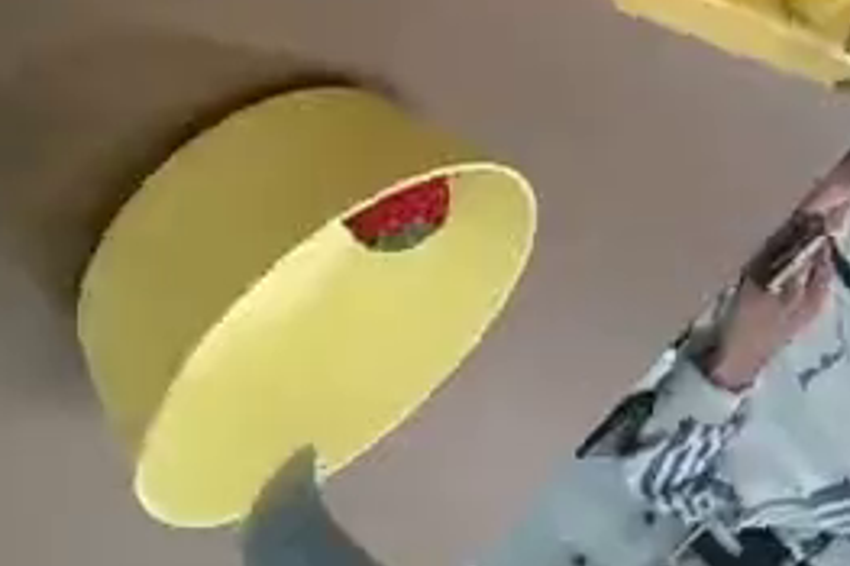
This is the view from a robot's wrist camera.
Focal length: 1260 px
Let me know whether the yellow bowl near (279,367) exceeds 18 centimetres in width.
No
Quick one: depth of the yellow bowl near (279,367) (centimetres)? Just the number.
34.3
